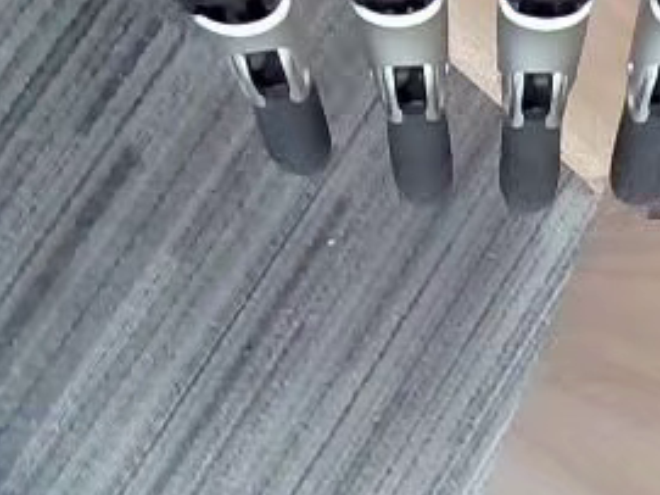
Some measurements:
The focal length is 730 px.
The spot at pixel 276,310 is how far from the camera? In centimeters, please. Tell me briefly.
=> Close to 62.2cm.
Does the camera see the spot at pixel 554,91 from a shorter distance than the spot at pixel 551,245? Write 1 for yes and 0 for no.
=> 1
How far off is the spot at pixel 261,405 from whoever took this picture? In centimeters, please. Tell me briefly.
=> 62.2cm or so.
How far are the spot at pixel 554,91 and the spot at pixel 261,405 from each other? In centimeters, please. Tell me briefly.
=> 50.7cm or so.
If I'm looking through this camera, how far away is the spot at pixel 337,171? In centimeters, please. Tell me briefly.
=> Roughly 62.7cm from the viewpoint.
Quick one: depth of the spot at pixel 342,157? In centimeters, please. Tell me briefly.
=> The spot at pixel 342,157 sits about 62.7cm away.
